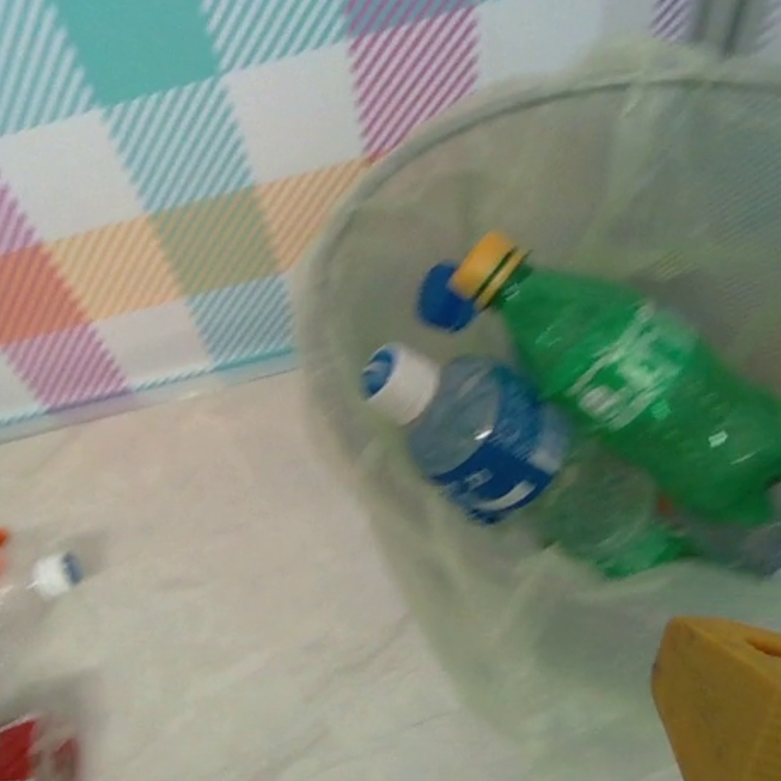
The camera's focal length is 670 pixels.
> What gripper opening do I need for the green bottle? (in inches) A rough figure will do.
Probably around 2 inches.
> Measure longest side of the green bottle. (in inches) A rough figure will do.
Somewhere around 6 inches.
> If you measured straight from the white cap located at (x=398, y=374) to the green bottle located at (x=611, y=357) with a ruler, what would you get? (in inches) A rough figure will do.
Roughly 3 inches in a straight line.
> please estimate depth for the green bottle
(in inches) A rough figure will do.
The green bottle sits about 11 inches away.
